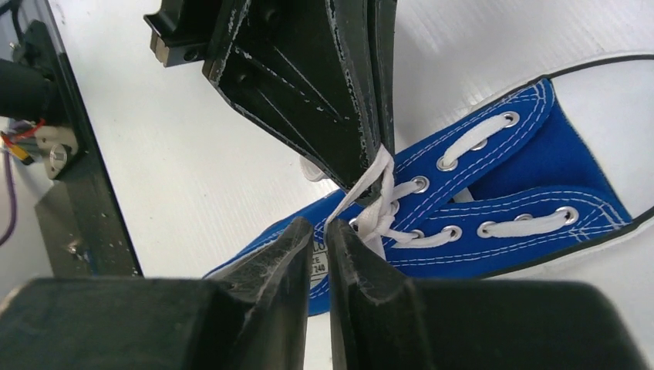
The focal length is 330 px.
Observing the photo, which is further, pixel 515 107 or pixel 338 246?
pixel 515 107

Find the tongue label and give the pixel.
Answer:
[319,262]

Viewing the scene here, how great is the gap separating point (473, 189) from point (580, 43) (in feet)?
0.34

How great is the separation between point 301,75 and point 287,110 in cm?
1.7

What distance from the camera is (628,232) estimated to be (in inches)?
5.40

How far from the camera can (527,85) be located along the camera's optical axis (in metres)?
0.16

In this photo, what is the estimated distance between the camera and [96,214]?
35.2 cm

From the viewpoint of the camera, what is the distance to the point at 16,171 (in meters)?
0.43

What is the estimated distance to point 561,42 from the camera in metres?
0.18

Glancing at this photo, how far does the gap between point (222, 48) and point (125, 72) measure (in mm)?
284

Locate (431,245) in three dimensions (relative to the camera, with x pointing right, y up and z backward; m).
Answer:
(0.050, -0.029, -0.154)

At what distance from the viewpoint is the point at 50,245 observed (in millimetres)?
388

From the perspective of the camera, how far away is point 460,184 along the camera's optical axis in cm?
14.7

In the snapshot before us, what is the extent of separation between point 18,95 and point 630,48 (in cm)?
51.8

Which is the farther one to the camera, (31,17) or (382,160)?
(31,17)

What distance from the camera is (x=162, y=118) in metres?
0.31

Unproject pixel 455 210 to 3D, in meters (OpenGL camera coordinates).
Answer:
(0.059, -0.012, -0.150)

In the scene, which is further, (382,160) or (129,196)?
(129,196)
